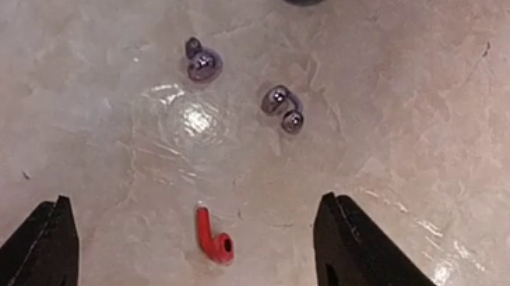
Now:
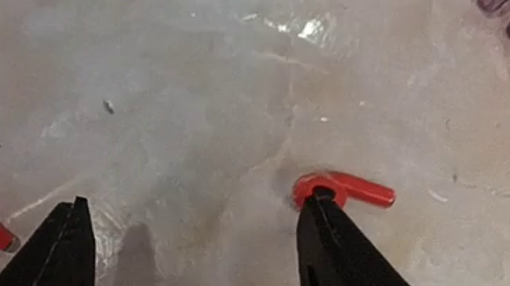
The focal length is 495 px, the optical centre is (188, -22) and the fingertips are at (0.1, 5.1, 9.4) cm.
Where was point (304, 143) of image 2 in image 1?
[141, 194]
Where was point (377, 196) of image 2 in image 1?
[186, 223]
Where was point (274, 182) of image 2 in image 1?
[123, 216]
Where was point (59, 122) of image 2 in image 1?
out of view
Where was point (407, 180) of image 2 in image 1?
[206, 215]
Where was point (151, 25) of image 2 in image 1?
[49, 128]
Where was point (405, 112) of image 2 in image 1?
[206, 176]
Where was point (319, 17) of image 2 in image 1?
[150, 121]
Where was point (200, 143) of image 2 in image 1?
[79, 195]
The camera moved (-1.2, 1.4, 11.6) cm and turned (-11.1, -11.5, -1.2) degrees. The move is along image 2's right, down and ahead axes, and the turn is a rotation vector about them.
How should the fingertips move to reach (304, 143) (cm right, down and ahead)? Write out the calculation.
In image 1: (141, 194)
Lens distortion: too large to triangulate
Depth by eye ≈ 14.3 cm
Right of the camera ≈ 3.5 cm
Down from the camera ≈ 5.1 cm
Offset = (right, down, depth) − fingertips = (3.5, 5.1, 14.3) − (0.1, 5.1, 9.4) = (3.4, 0.0, 4.9) cm
Is that point where the fingertips would close? no
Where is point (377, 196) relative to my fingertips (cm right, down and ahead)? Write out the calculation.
In image 1: (186, 223)
Lens distortion: too large to triangulate
Depth by eye ≈ 13.0 cm
Right of the camera ≈ 5.6 cm
Down from the camera ≈ 6.5 cm
Offset = (right, down, depth) − fingertips = (5.6, 6.5, 13.0) − (0.1, 5.1, 9.4) = (5.5, 1.4, 3.6) cm
Is that point where the fingertips would close? no
